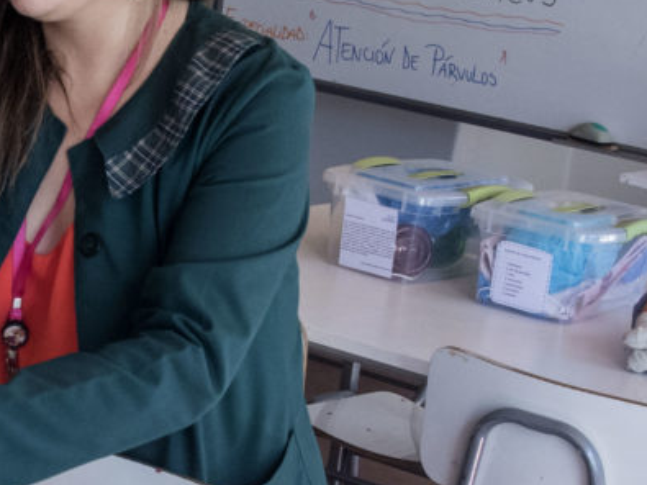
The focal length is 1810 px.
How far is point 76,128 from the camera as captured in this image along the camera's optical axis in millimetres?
1824

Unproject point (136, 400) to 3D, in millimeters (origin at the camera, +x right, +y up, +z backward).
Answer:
(-162, -136, -1556)

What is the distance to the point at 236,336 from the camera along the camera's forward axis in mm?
1637

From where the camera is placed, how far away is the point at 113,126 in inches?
69.3

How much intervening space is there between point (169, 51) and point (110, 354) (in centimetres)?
37

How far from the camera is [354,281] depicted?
322 centimetres

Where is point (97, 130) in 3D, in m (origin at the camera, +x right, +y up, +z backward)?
(-0.22, 0.11, -1.77)

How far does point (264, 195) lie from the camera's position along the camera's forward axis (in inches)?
66.2

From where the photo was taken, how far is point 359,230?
3.27 metres

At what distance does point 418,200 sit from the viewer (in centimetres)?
321

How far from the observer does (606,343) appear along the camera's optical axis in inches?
118

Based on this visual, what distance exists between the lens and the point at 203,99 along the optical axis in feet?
5.65

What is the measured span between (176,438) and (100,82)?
14.5 inches

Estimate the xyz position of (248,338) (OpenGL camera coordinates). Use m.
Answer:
(-0.07, -0.09, -1.65)
